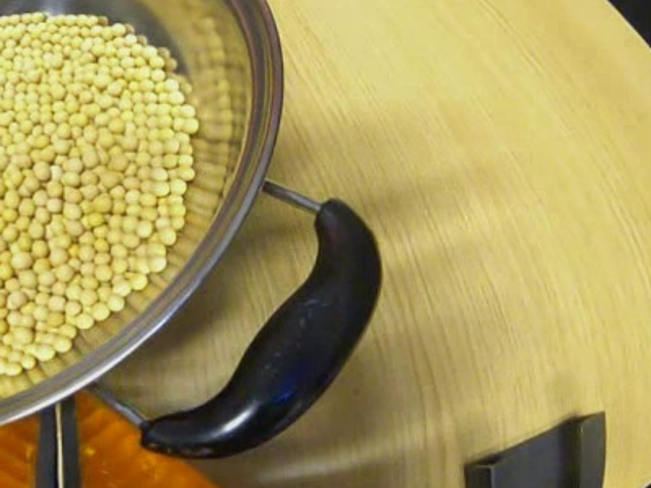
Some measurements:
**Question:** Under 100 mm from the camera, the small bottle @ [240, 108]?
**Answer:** I don't see any small bottle in this image.

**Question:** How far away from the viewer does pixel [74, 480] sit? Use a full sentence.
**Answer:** Pixel [74, 480] lies at roughly 91 mm from the camera.

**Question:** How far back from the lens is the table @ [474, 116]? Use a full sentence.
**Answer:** From where the picture was taken, the table @ [474, 116] is about 222 mm away.

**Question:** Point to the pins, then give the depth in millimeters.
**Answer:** The camera can't see the pins from here.

